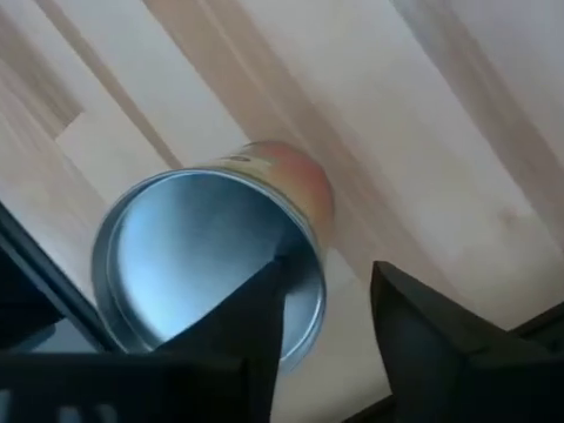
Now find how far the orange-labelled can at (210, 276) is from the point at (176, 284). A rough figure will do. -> 1 centimetre.
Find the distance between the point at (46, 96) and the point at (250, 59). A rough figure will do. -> 11 centimetres.
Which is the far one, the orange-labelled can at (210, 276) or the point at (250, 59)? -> The point at (250, 59).
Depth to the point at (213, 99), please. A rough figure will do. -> 19 centimetres.
